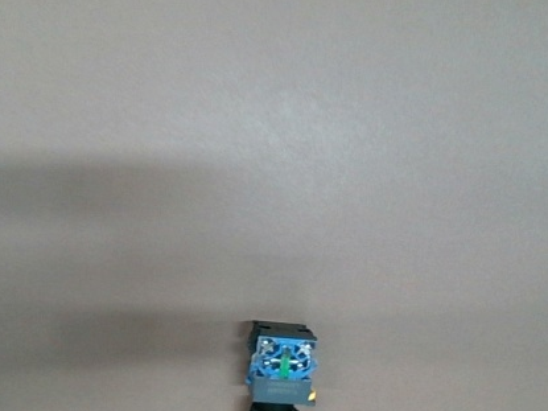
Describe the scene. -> A plain grayish surface fills most of the view, with soft shadows on the left and a faint bright patch near the middle. Near the bottom edge sits a small blue and black part with metal screw-like details, a green strip and a bit of yellow.
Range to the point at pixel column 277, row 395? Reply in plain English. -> The camera is separated from the point at pixel column 277, row 395 by 0.265 meters.
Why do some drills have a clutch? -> A clutch limits the turning force so that screws aren't overtightened or stripped.
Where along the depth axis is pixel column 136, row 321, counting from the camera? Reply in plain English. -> Looking through the camera, pixel column 136, row 321 is about 0.279 meters away.
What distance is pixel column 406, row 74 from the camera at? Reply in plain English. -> Pixel column 406, row 74 lies at roughly 0.288 meters from the camera.
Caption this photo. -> Small electrical-looking part on a plain surface
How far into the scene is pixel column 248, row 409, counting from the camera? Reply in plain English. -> Pixel column 248, row 409 is at a depth of 0.294 meters.
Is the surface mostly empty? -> Yes, mostly empty
